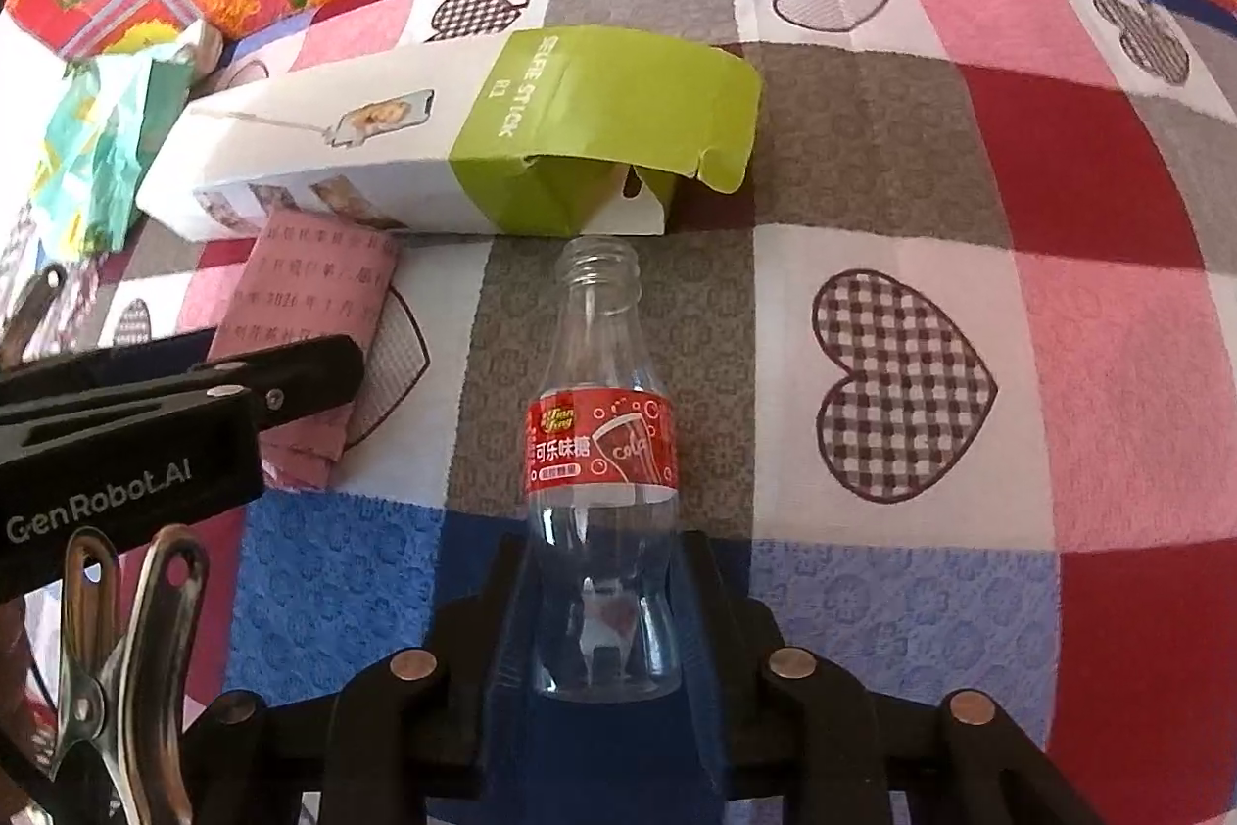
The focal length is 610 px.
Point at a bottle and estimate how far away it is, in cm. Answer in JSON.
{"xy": [597, 424], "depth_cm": 11.5}
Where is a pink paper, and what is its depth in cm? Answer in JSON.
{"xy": [314, 274], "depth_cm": 15.7}
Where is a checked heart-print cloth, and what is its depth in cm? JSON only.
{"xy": [1022, 359], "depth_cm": 12.3}
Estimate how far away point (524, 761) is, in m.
0.120
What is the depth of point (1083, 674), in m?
0.096
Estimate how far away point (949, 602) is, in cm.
11.1
